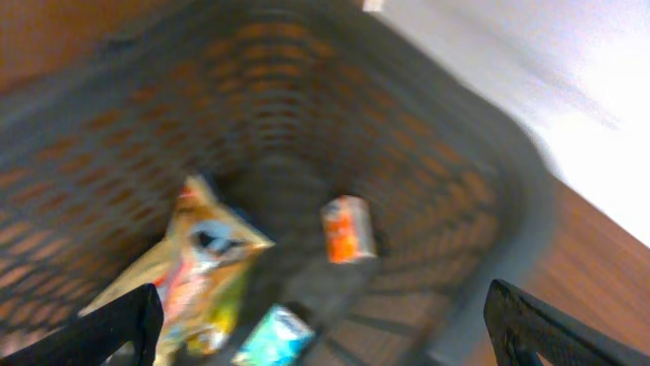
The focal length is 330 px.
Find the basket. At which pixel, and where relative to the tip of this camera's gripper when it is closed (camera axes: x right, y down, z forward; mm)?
(304, 102), offset (-26, -130, 293)

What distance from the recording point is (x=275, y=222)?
45.4 cm

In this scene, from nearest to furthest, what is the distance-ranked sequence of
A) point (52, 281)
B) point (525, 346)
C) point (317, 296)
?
point (525, 346) → point (52, 281) → point (317, 296)

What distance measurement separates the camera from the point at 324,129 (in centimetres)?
39.3

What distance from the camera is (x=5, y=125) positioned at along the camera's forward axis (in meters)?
0.20

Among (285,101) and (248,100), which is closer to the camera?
(248,100)

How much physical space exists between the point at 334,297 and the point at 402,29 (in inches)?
18.31

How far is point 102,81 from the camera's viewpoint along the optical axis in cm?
22.9

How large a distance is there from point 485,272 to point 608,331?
1.303ft

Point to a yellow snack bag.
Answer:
(198, 253)

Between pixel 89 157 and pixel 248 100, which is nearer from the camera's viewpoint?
pixel 89 157

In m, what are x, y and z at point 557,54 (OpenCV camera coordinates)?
(0.304, -0.171, 0.430)

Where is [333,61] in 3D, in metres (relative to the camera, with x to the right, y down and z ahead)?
(0.006, -0.111, 0.299)

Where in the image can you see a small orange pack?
(346, 229)

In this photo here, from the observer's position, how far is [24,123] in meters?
0.21

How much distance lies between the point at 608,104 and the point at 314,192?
15.96 inches

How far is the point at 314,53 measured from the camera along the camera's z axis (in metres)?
0.31

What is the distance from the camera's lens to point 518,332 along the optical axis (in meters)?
0.08

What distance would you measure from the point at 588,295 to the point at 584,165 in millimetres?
193

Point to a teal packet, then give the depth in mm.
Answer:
(271, 336), 379 mm

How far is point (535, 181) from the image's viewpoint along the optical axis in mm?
208
